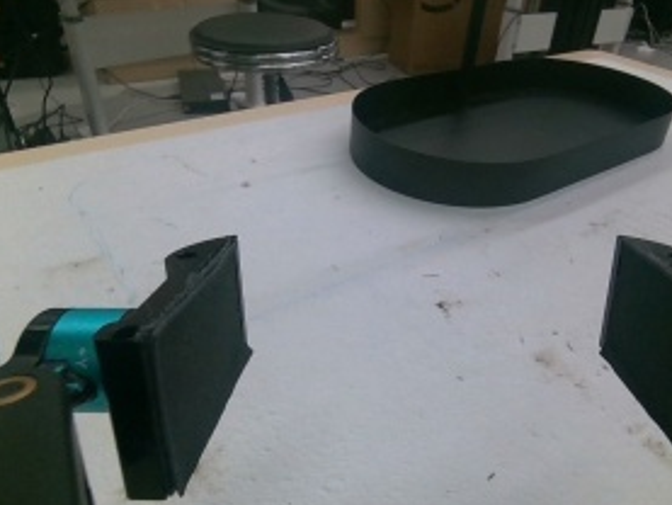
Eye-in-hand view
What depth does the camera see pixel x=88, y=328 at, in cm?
8 cm
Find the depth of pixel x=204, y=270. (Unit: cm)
9 cm
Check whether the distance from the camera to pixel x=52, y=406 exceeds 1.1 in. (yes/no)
yes
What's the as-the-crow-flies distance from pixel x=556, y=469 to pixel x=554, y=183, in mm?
218 mm
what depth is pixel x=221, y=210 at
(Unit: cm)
32 cm
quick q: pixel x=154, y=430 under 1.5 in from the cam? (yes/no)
no
